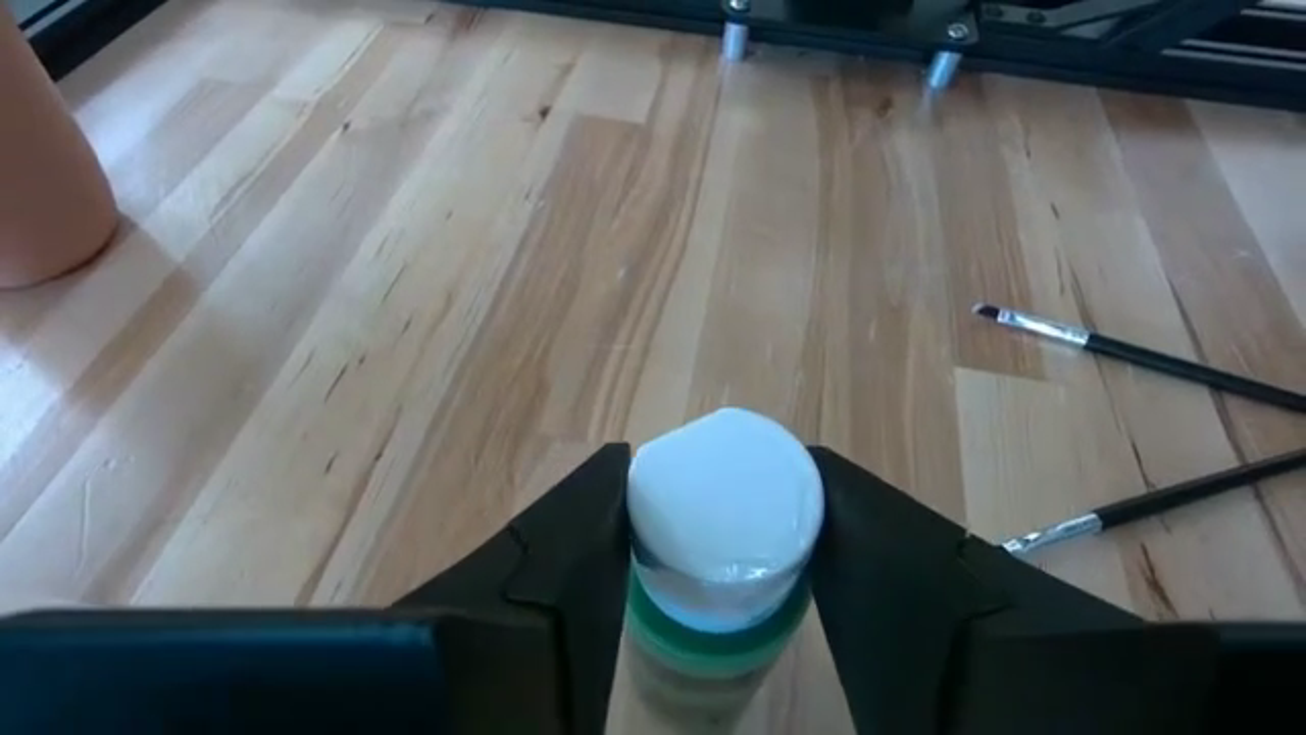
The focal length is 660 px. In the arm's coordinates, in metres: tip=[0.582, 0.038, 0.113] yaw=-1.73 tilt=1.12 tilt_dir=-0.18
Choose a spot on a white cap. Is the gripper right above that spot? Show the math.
White cap: pixel (723, 493)
Going straight down, the gripper lands at: (718, 487)
Gap right in the picture ≈ -0.002 m
Gap up in the picture ≈ -0.012 m
Picture right, in the arm's axes = (cos(yaw), sin(yaw)) = (cos(-1.73), sin(-1.73)) = (-0.159, -0.987)
Picture up, in the arm's axes = (-sin(yaw), cos(yaw)) = (0.987, -0.159)
Move = gap right × picture right + gap up × picture up = -0.002 × (-0.159, -0.987) + (-0.012) × (0.987, -0.159) = (-0.012, 0.004) m
Target = tip + move = (0.582, 0.038) + (-0.012, 0.004) = (0.570, 0.042) m
Length of the move = √((-0.012)² + 0.004²) = 0.013 m
Lined up (within 0.02 m)? 0.013 < 0.02, so yes
